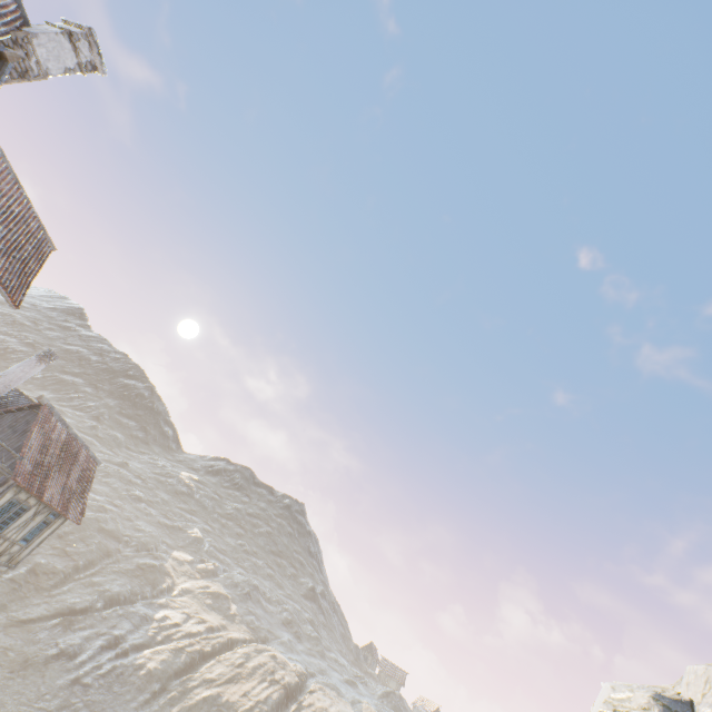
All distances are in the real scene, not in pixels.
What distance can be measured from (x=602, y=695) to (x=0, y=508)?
30.6 metres

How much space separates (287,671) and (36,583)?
29.7 m

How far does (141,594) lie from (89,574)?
674cm

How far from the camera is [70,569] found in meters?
39.3

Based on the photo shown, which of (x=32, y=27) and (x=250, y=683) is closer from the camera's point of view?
(x=32, y=27)

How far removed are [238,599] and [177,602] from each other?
14.6 metres

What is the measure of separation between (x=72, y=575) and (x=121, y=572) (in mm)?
6212

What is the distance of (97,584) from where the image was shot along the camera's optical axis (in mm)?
39781

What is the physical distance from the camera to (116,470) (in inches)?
2869

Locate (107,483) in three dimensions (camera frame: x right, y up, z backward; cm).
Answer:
(-4540, -2326, -6500)

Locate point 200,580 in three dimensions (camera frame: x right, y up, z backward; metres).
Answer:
(-24.75, -35.75, -56.78)

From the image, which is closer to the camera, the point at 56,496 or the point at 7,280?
the point at 7,280

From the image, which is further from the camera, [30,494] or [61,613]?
[61,613]

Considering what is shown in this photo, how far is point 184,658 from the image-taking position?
37.3 metres

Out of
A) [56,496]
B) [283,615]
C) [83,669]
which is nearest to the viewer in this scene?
[56,496]

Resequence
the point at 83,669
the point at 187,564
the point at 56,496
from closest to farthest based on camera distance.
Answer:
1. the point at 56,496
2. the point at 83,669
3. the point at 187,564

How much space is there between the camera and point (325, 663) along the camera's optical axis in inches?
2376

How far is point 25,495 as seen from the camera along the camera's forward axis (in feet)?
54.7

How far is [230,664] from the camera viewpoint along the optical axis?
40.0 meters

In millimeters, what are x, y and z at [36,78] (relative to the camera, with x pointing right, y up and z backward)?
(-11315, 9819, -12594)

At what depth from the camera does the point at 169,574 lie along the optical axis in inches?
2018

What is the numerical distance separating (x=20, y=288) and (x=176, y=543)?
64785mm

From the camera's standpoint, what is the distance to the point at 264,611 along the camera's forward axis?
61.1 metres
